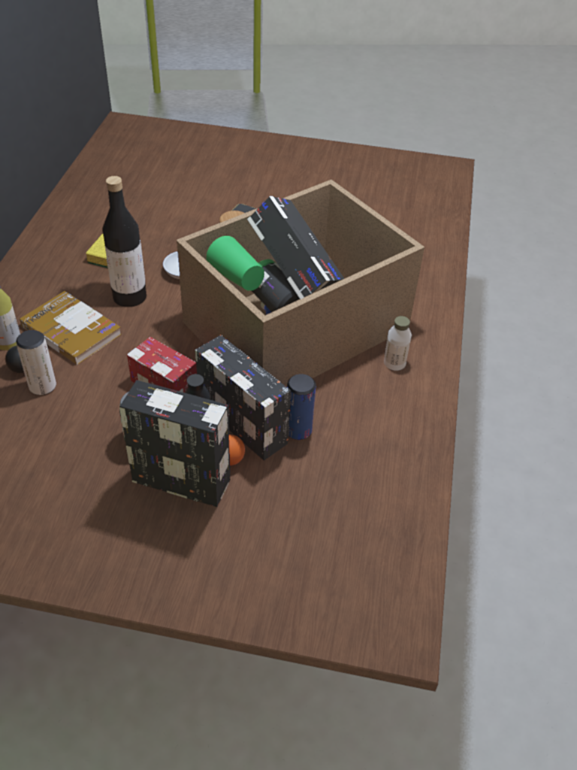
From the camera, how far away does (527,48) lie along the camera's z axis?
4562 mm

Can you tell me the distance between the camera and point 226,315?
1.578 m

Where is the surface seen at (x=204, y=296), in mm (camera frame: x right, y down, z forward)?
(-168, -178, 1625)

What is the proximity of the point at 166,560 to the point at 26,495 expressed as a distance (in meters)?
0.292

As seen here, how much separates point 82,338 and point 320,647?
0.827 meters

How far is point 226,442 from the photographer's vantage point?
4.553 feet

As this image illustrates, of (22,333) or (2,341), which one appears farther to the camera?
(2,341)

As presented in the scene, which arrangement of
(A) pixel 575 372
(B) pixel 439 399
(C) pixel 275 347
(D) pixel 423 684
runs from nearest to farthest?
(D) pixel 423 684 < (C) pixel 275 347 < (B) pixel 439 399 < (A) pixel 575 372

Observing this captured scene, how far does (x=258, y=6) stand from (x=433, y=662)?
7.957 feet

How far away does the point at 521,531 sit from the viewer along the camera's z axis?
2.305m

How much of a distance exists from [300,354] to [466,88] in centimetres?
312.9

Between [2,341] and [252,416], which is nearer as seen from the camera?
[252,416]

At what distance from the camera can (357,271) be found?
1.840 meters

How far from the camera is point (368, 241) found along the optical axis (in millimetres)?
1758

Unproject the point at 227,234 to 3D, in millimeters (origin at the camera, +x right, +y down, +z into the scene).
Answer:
(-127, -312, 1682)

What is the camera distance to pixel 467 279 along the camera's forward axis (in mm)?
3095

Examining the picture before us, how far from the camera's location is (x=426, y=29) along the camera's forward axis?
448.8cm
